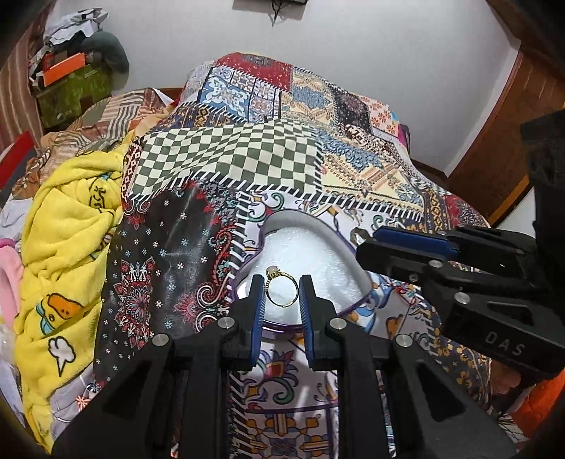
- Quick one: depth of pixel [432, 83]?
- 1081 millimetres
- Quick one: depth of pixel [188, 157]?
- 247 millimetres
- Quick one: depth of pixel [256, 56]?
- 546 millimetres
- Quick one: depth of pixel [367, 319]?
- 164 millimetres
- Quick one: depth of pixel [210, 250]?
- 181 millimetres
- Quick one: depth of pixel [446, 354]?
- 153 millimetres
